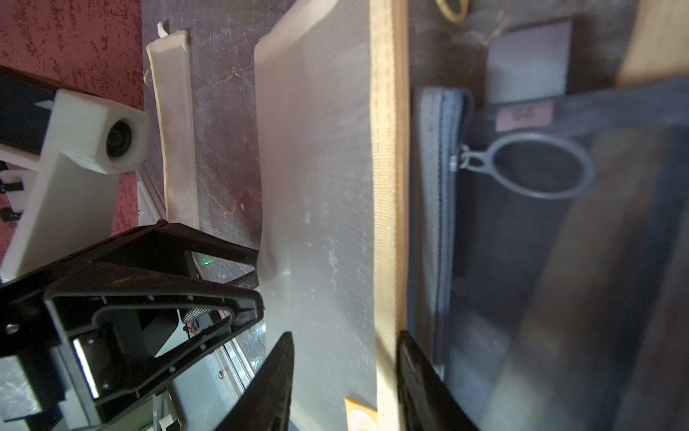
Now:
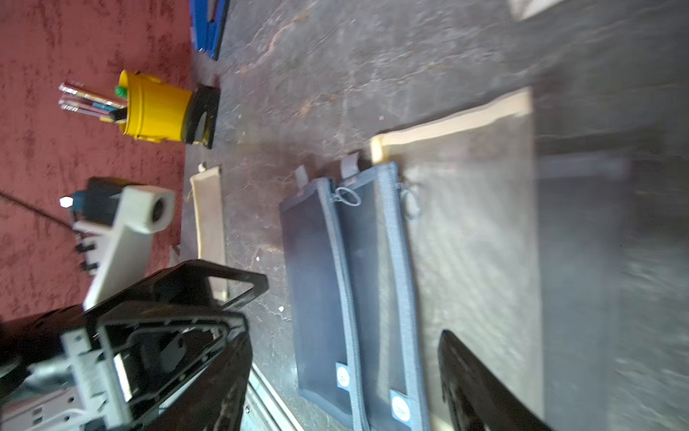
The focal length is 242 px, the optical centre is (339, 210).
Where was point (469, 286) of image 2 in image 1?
out of view
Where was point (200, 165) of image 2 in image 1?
[160, 25]
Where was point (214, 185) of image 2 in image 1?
[181, 66]
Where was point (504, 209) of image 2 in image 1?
out of view
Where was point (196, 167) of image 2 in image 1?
[155, 28]
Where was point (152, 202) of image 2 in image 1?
moved
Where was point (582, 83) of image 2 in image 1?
out of view
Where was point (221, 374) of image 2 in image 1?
on the gripper
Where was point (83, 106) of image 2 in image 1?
out of view
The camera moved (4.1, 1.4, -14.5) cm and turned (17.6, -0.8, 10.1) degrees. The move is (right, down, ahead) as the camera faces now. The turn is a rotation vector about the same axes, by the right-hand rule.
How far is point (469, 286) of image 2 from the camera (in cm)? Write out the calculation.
Match in image 1: out of view, so can't triangulate
Depth ≈ 17.6 cm
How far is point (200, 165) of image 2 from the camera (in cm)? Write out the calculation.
Match in image 1: (160, 25)
Lens distortion: small, but non-square pixels can throw off triangulation
Depth ≈ 47.4 cm
